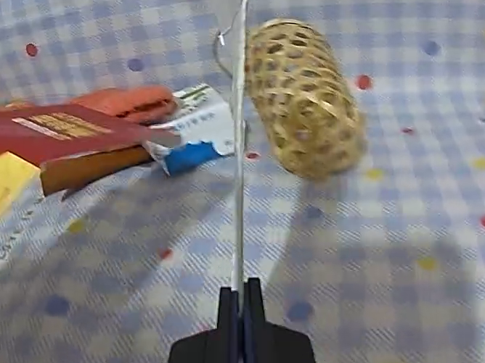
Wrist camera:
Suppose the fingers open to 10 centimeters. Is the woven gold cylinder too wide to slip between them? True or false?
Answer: false
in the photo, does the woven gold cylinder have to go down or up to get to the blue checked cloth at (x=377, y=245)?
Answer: down
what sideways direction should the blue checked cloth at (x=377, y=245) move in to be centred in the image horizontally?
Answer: left
